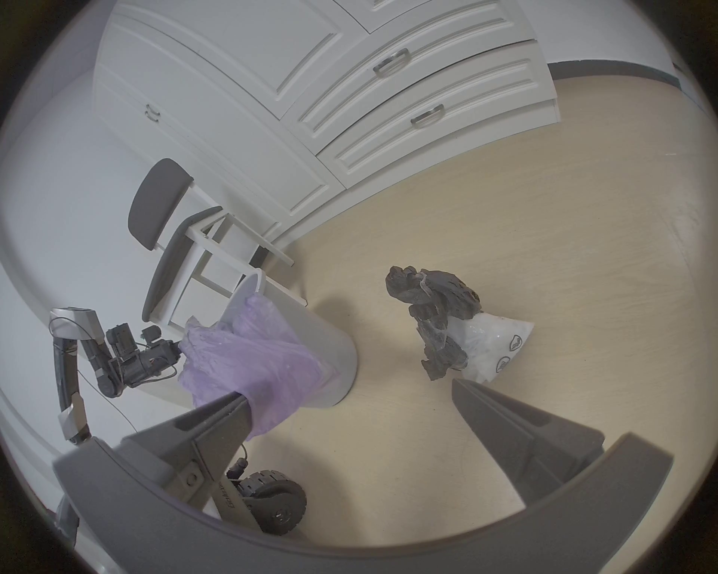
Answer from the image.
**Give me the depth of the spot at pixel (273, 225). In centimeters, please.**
101.9

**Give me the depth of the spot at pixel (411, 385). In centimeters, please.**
28.8

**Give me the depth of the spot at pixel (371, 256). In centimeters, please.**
53.5

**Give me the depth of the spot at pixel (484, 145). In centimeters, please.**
45.4

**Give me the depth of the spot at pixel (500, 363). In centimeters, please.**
18.3

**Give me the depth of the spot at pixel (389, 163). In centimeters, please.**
60.1

